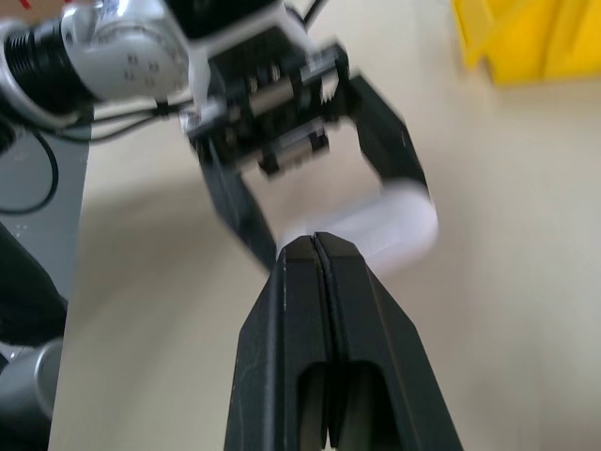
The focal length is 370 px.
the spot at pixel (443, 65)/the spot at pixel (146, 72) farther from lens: The spot at pixel (443, 65)
